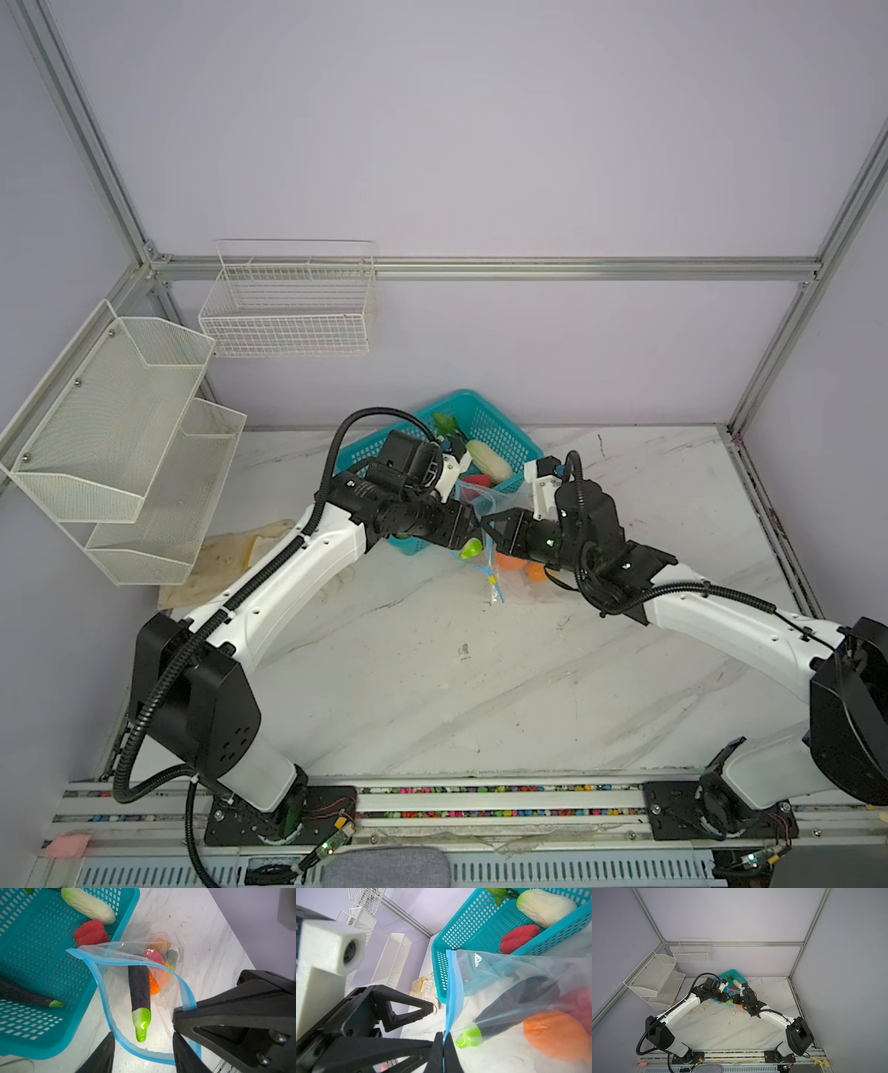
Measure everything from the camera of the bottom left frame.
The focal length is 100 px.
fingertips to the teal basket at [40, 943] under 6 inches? Nope
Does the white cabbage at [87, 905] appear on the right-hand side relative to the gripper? Nope
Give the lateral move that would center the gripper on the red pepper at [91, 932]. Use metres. 0.119 metres to the left
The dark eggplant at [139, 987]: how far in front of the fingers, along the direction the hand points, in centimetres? 8.5 centimetres
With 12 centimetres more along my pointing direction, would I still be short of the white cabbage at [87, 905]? Yep
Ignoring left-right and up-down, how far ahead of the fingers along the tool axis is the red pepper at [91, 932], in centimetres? 19.5 centimetres
